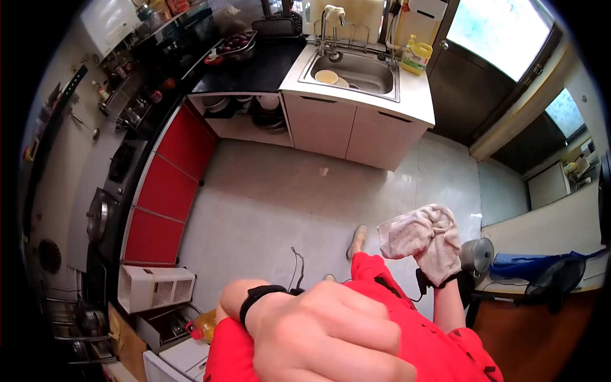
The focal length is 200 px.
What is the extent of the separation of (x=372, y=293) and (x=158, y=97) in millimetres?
1595

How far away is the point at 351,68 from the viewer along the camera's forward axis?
97.8 centimetres

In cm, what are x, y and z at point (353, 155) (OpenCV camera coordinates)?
(25.9, -31.4, 135.1)

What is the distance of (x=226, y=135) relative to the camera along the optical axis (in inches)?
55.61

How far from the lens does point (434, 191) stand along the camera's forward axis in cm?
150.6

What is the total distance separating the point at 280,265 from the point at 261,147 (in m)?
0.946

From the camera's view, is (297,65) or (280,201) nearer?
(297,65)

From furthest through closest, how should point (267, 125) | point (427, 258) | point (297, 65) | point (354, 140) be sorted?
point (267, 125) → point (354, 140) → point (297, 65) → point (427, 258)

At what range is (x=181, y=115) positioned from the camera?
1.003 meters

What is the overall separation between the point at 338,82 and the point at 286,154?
734 millimetres

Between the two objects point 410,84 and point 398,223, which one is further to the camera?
point 410,84

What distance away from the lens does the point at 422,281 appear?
419mm

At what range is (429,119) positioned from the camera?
78.8 centimetres

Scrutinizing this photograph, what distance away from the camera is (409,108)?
81.4 cm

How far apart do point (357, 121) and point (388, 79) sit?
1.219 ft

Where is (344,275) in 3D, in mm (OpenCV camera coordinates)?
(210, 561, 1361)

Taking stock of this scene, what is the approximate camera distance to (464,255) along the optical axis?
3.757 ft

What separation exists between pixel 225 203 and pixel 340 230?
0.982 meters

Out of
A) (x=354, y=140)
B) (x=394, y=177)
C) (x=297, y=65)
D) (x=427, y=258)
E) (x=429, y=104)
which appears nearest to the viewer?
(x=427, y=258)

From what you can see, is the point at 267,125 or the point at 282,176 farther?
the point at 282,176

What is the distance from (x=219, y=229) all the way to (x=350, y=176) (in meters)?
1.191

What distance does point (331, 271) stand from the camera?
4.462 feet

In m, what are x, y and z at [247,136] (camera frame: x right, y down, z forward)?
(-0.542, -0.500, 1.433)
